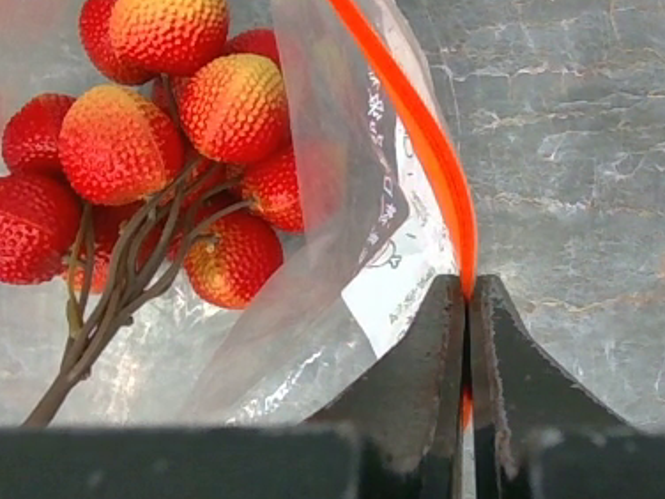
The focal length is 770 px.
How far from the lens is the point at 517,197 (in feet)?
1.106

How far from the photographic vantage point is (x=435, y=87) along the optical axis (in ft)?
1.108

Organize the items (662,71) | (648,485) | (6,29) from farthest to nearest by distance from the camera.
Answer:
(6,29) > (662,71) > (648,485)

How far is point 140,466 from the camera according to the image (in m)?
0.036

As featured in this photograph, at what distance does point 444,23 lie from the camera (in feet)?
1.099

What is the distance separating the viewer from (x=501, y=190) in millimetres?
338

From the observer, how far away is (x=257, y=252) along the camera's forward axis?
296mm

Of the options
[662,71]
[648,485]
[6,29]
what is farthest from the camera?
[6,29]

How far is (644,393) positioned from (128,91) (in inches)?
9.89

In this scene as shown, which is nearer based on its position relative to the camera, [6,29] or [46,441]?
[46,441]

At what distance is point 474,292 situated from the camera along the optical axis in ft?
0.429

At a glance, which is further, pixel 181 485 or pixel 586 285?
pixel 586 285

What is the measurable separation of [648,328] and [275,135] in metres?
0.191

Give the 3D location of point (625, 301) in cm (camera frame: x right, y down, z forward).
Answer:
(13.4, 2.4, 33.5)

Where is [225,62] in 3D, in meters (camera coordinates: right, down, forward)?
(-0.035, -0.063, 0.265)

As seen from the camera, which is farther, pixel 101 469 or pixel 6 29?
pixel 6 29

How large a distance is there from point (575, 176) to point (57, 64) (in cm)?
23.5

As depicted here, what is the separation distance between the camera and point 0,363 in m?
0.374

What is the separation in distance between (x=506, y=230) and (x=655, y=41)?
4.33 inches

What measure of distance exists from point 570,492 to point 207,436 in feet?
0.054

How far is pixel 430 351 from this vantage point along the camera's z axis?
10.3 centimetres

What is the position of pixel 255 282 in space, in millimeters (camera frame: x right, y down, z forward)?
(-27, 12, 299)

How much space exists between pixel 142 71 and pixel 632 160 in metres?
0.208
